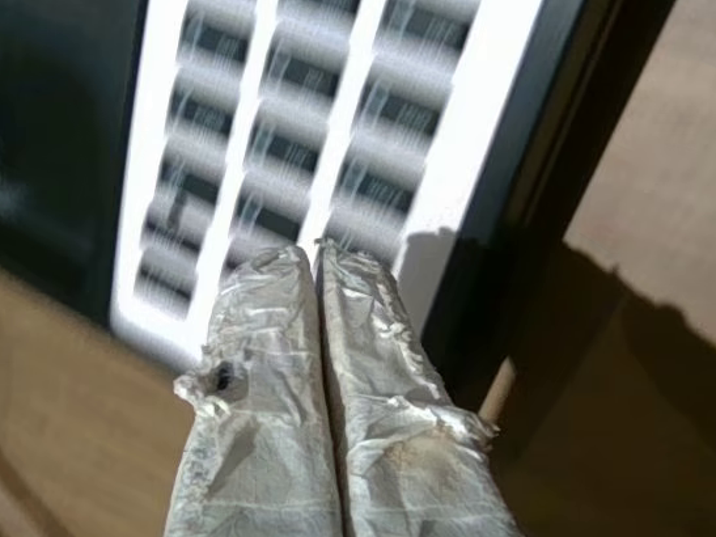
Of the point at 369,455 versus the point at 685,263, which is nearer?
the point at 369,455

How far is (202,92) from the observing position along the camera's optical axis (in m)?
0.160

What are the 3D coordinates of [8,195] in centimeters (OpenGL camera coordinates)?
(-8.6, 1.8, -19.9)

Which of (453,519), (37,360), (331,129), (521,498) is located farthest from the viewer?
(37,360)

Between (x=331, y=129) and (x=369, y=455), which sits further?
(x=331, y=129)

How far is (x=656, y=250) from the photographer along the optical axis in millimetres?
175

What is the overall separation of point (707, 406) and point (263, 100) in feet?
0.347

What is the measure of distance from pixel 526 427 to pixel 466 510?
0.113 metres

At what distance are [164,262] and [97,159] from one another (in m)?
0.027

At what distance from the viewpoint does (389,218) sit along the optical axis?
0.507 feet

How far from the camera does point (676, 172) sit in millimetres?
172

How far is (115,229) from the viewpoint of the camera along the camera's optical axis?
182 millimetres

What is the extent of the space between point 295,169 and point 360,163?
1.3 centimetres

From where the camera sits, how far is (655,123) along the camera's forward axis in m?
0.172

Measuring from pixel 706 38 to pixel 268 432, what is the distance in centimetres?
12.2

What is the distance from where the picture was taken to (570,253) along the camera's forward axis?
0.595ft

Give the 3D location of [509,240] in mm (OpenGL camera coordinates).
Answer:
(26, 5, -156)

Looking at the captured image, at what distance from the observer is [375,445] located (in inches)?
3.41

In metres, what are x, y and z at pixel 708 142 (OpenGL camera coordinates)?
(0.064, 0.023, -0.169)

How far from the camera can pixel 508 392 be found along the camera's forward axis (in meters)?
0.191

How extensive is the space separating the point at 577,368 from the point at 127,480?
135 mm

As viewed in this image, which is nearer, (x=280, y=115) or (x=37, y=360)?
(x=280, y=115)

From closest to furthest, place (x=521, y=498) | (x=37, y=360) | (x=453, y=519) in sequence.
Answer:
1. (x=453, y=519)
2. (x=521, y=498)
3. (x=37, y=360)
